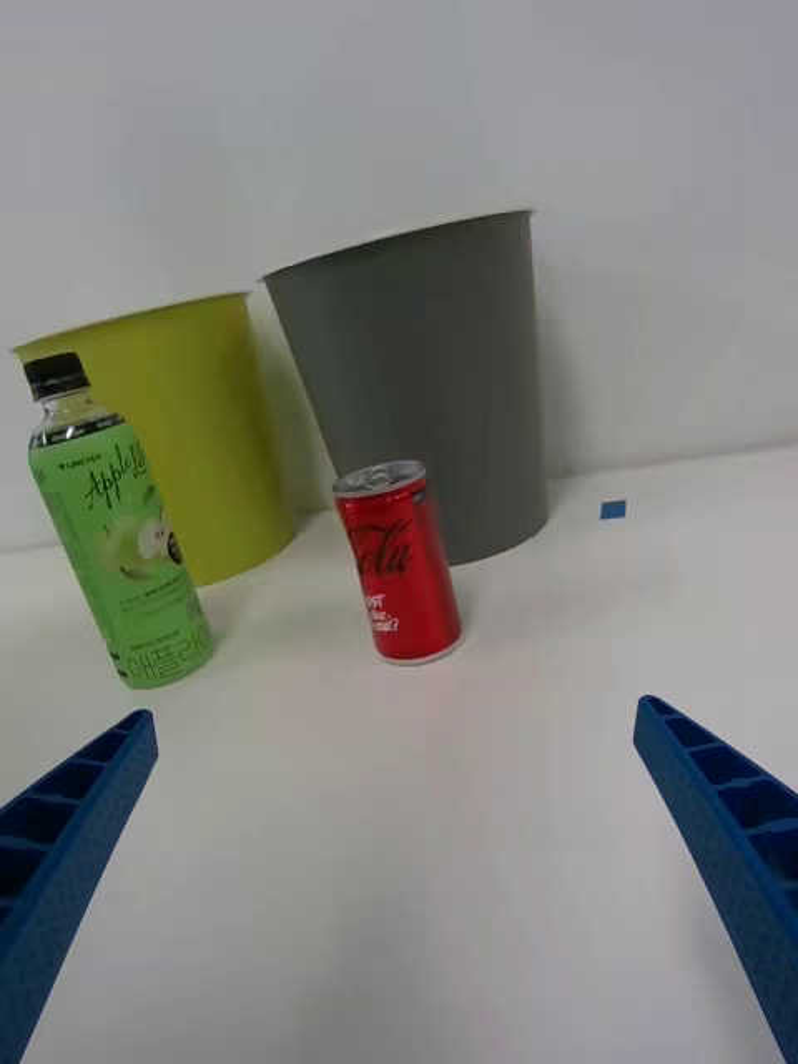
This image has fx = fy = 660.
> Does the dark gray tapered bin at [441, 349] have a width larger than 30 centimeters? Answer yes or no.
no
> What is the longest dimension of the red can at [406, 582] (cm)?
11.3 centimeters
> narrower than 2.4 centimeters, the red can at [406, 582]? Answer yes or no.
no
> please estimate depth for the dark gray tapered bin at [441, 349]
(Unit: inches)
16.7 inches
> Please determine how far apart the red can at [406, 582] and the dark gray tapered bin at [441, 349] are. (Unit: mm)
166 millimeters
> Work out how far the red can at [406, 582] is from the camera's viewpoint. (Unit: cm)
34.8 centimeters
